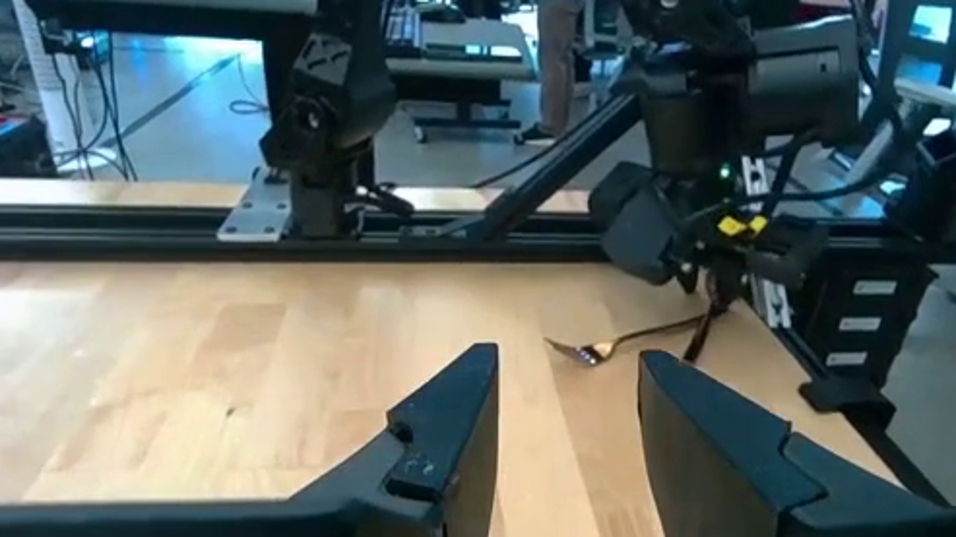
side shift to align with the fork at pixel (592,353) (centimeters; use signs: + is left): -3.6
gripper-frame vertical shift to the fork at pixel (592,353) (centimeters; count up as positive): -15.4
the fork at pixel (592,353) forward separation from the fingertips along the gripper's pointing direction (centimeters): 30.9
